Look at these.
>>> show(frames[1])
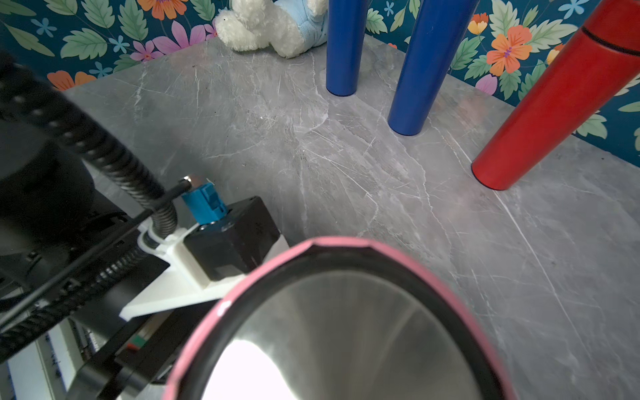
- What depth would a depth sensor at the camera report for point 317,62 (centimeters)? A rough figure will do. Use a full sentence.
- The camera sees point 317,62 at a depth of 50cm.
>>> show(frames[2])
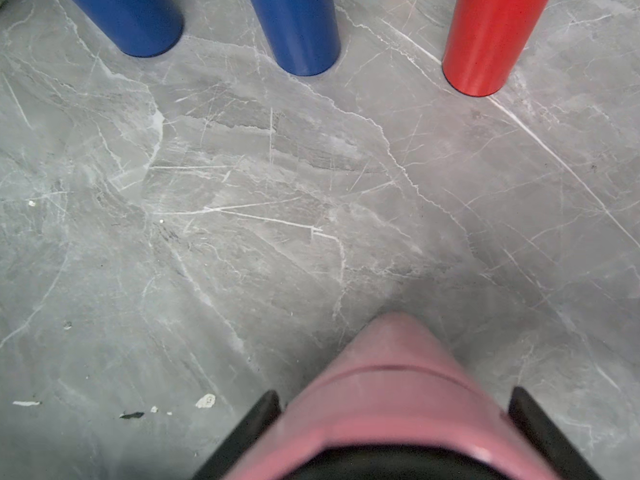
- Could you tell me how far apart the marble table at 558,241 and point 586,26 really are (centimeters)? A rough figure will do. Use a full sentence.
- The direct distance between the marble table at 558,241 and point 586,26 works out to 20cm.
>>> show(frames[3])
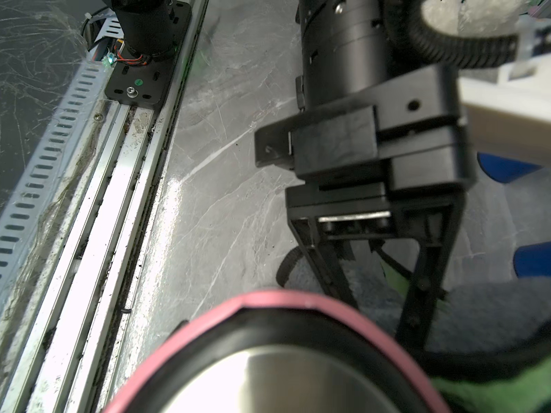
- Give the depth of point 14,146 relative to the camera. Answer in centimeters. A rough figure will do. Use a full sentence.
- In this image, the depth of point 14,146 is roughly 25cm.
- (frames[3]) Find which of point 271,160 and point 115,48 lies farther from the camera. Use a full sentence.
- For point 271,160 versus point 115,48, the deeper object is point 115,48.
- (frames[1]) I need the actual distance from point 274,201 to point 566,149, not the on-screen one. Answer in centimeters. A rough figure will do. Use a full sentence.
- Measured in 3D, the distance from point 274,201 to point 566,149 is 52cm.
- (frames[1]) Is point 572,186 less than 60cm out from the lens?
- Yes.
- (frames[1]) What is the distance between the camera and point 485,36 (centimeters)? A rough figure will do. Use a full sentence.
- Point 485,36 has a depth from the camera of 46cm.
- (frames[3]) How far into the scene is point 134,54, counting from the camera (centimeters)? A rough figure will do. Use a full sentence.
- The z-distance from the camera to point 134,54 is 31cm.
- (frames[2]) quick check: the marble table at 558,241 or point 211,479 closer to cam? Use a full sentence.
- Measured from the camera, the closer of the marble table at 558,241 and point 211,479 is point 211,479.
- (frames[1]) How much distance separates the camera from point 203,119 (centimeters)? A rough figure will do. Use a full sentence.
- Point 203,119 appears at a camera distance of 39cm.
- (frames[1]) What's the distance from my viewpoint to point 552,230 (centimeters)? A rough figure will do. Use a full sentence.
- Measured from the camera, point 552,230 is 31cm away.
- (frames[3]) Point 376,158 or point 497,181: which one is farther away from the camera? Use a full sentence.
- As for point 376,158 and point 497,181, the farther away is point 497,181.
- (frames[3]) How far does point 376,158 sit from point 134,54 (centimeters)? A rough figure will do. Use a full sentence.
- distance from point 134,54 to point 376,158 is roughly 37cm
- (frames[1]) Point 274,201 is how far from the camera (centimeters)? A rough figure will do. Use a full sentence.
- Judging by eye, point 274,201 is 31cm from the camera.
